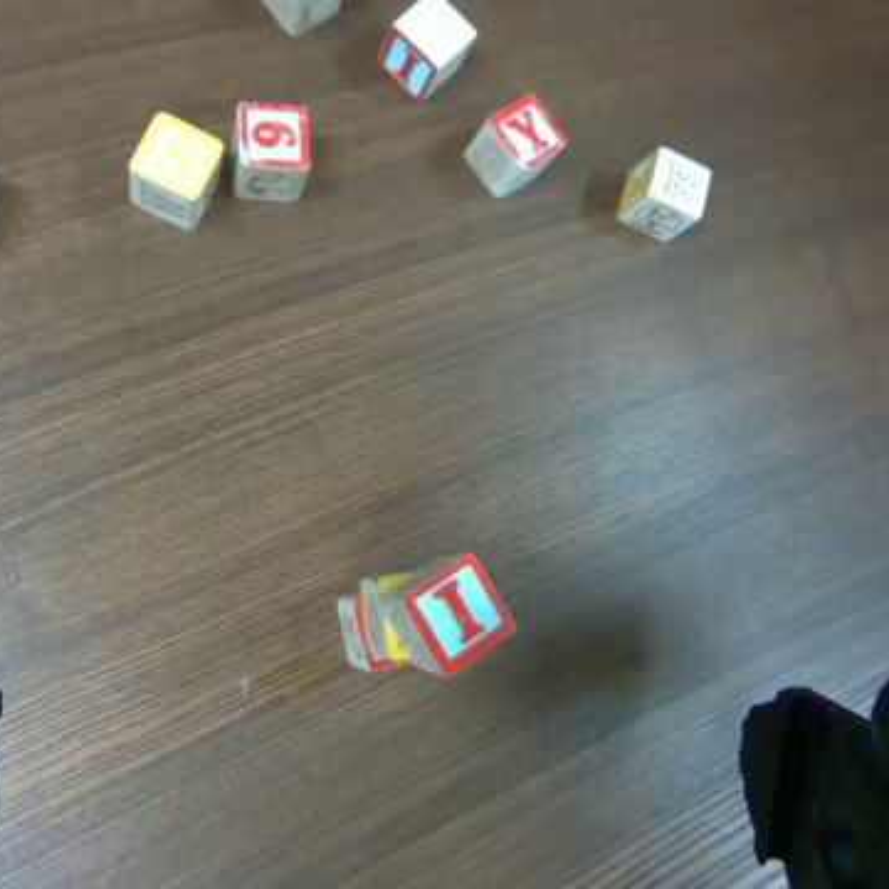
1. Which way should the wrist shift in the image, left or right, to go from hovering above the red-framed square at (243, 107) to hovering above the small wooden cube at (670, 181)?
right
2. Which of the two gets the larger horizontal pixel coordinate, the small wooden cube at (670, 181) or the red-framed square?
the small wooden cube
